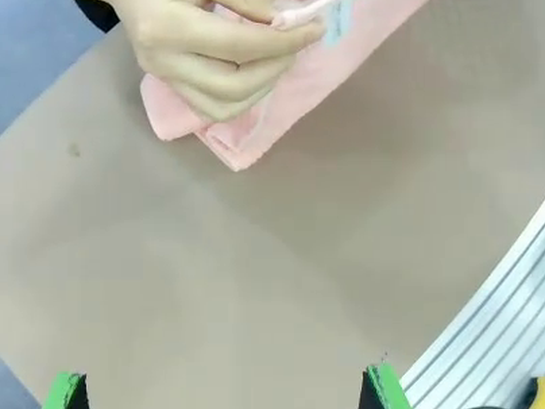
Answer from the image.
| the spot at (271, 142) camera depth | 596 mm. |
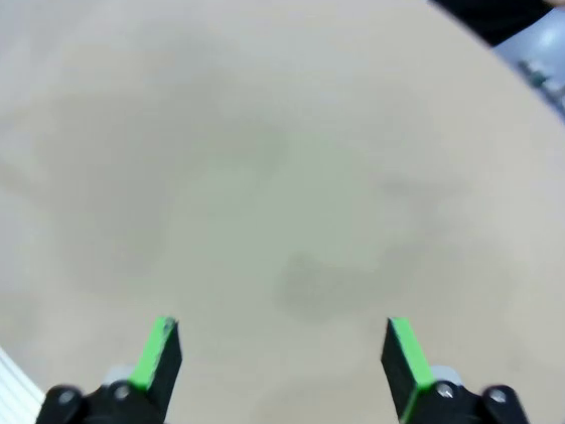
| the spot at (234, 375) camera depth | 280 mm. |
